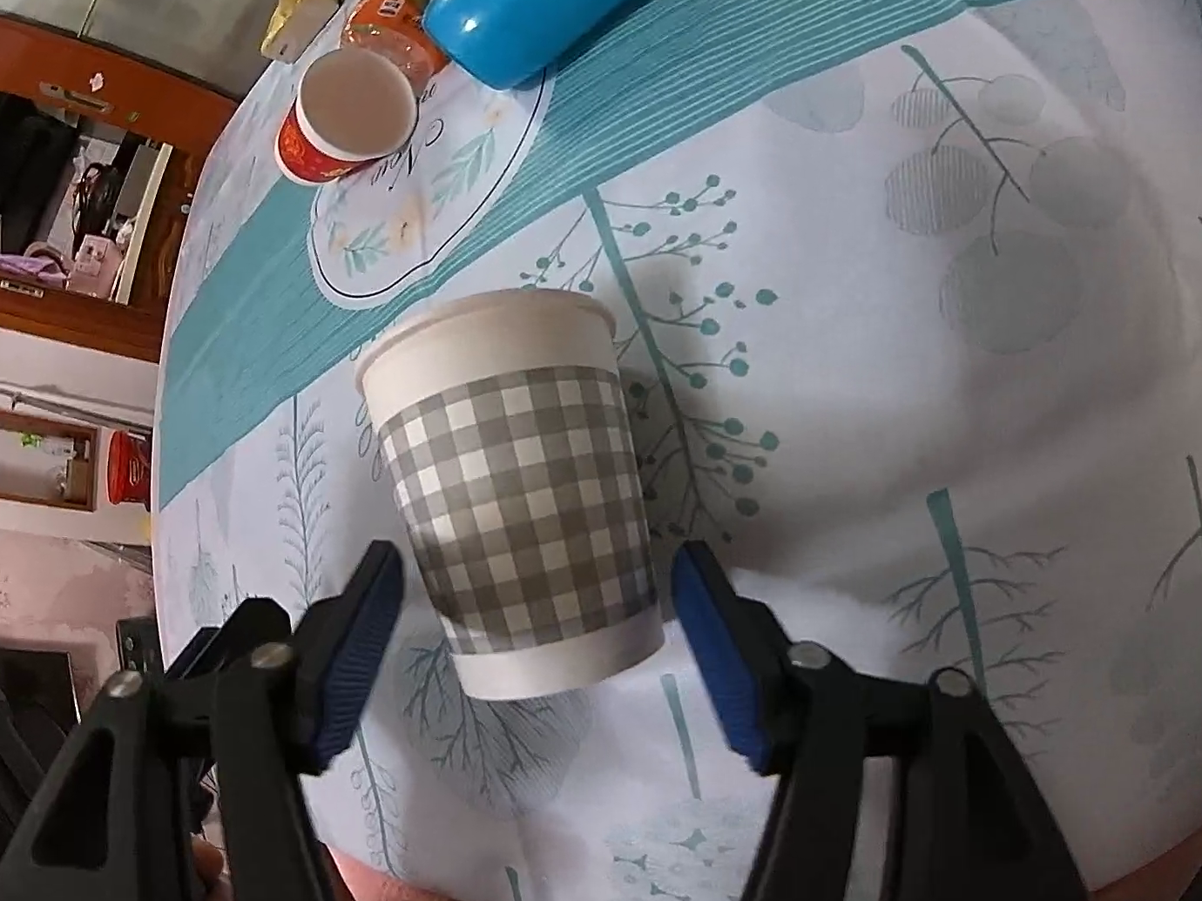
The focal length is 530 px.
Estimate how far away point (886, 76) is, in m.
0.114
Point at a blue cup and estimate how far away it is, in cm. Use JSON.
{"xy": [494, 21], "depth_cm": 16.9}
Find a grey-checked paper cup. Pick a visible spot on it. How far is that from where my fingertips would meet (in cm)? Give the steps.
Where the fingertips would meet: pixel (541, 557), depth ~ 12.9 cm
Grey-checked paper cup: pixel (494, 398), depth ~ 10.8 cm
Forward = object depth - fingertip depth = 10.8 - 12.9 = -2.1 cm
Right of the fingertips ~ -1.0 cm
Down from the fingertips ~ -3.9 cm
Distance = sqrt(forward**2 + right**2 + down**2) = sqrt((-2.1)**2 + (-1.0)**2 + (-3.9)**2) = 4.5 cm
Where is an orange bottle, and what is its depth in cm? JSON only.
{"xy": [383, 25], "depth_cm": 21.9}
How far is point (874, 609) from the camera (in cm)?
10.3
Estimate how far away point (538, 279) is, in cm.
18.6
